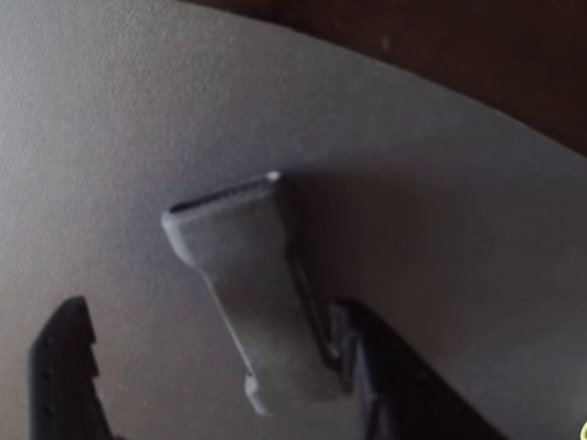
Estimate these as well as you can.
Q: How far would I have to move to get from point (217, 74) to point (101, 51) in a straight line?
A: 0.303 m
B: 0.065 m
C: 0.030 m
D: 0.140 m
A: C
Q: Any idea how far point (16, 175) is from point (102, 179)?
A: 0.026 m
Q: Point (217, 74): more than 0.1 m from the lens or not?
A: Yes
B: No
A: B
Q: What distance separates point (16, 175) from the camera?
A: 0.032 m
B: 0.097 m
C: 0.056 m
D: 0.170 m
A: B
Q: Report the depth value at point (102, 179).
A: 0.053 m
B: 0.098 m
C: 0.339 m
D: 0.183 m
A: B
Q: Need depth of point (101, 51) from the camera.
A: 0.156 m
B: 0.296 m
C: 0.043 m
D: 0.082 m
A: D
